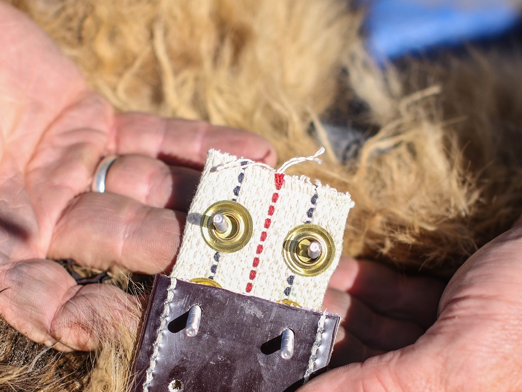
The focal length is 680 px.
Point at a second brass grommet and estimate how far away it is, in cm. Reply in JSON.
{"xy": [233, 229], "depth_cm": 23.4}
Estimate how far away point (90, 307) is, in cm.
23.0
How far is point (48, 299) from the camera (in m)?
0.24
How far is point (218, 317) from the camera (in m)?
0.22
